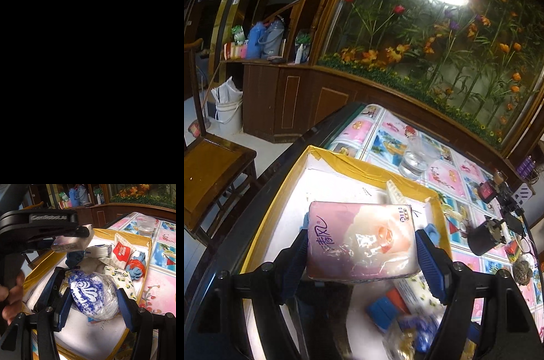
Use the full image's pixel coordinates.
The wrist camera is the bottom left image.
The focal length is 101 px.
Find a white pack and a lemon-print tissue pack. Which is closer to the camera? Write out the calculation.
White pack: pixel (97, 250), depth ~ 21.7 cm
Lemon-print tissue pack: pixel (120, 278), depth ~ 16.9 cm
Comparison: 16.9 < 21.7
Closer to the camera: lemon-print tissue pack
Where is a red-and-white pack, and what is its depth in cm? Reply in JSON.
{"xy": [122, 252], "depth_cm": 22.5}
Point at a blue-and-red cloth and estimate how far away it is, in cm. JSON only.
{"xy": [137, 268], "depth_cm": 18.2}
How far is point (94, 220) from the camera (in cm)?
145.1
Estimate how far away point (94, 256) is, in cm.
22.1
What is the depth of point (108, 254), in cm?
21.4
